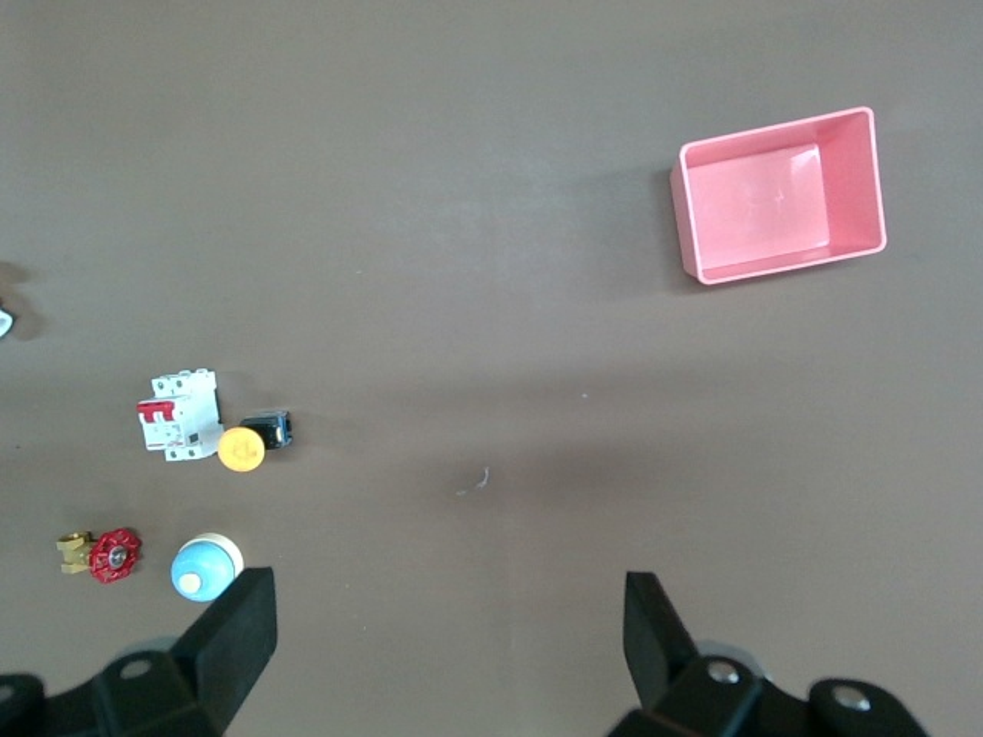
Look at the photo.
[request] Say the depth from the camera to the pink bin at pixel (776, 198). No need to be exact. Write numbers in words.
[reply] Five hundred fourteen millimetres.
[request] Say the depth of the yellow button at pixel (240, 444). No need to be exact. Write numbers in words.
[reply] Four hundred ninety-seven millimetres.
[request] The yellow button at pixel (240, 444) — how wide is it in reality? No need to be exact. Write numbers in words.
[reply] Thirty-eight millimetres.
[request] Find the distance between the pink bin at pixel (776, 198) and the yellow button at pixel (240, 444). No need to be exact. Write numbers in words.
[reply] Five hundred five millimetres.
